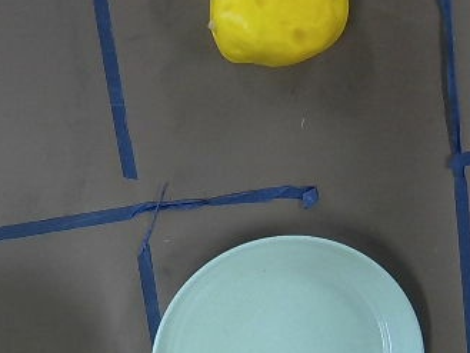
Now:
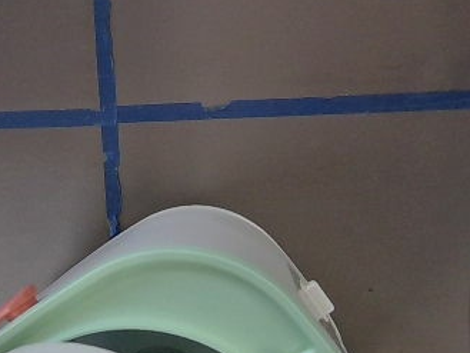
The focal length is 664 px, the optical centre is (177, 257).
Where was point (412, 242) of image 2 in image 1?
[61, 331]
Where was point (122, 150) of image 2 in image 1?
out of view
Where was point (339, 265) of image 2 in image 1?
out of view
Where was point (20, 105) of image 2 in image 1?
out of view
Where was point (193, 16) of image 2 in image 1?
out of view
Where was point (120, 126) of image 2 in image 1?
out of view
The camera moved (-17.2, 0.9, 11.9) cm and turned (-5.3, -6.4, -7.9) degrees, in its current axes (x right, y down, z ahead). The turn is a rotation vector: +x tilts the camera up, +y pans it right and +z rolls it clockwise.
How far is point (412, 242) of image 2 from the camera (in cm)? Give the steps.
Same point in image 1: (61, 331)
Lens distortion: small
With the camera's turn undone = (61, 331) rotated by (5.3, 6.4, 7.9) degrees = (132, 258)
Shift in x = 132 − 412 = -280 px
Pixels from centre = 132 − 177 = -45 px
Depth = (focal length × move right − pixels from centre × move ahead) ÷ shift = (664 × (-17.2) − (-45) × 11.9) ÷ (-280) = (-11420.8 − (-535.5)) ÷ (-280) = -10885.3 ÷ (-280) = 38.9 cm
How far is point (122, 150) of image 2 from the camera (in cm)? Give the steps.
Same point in image 1: out of view, so can't triangulate
Depth by eye ≈ 39.4 cm
